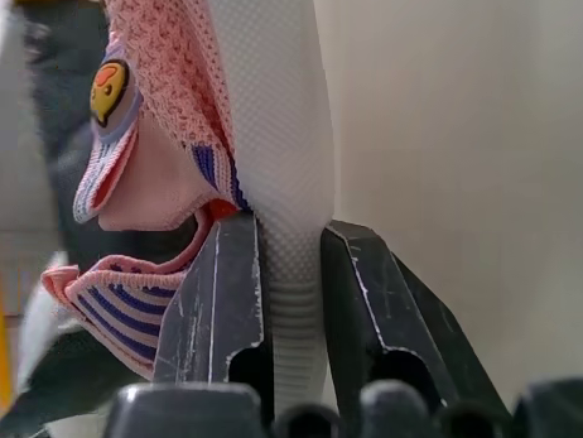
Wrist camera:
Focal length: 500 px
What distance separates the pink shoe at (164, 34) from the camera? Report lengths in centimetres.
8.9

Depth to point (236, 303), please. Report lengths in centimetres.
6.7

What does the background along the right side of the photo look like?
A plain, pale beige surface

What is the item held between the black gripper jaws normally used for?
It is worn on the foot to cover and protect it.

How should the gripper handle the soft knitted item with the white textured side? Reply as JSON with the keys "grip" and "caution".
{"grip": "hold it gently but firmly by the white textured part", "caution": "avoid snagging or stretching the knitted fabric"}

What's the distance from my viewpoint to point (388, 336)? Report lengths in centimetres.
6.6

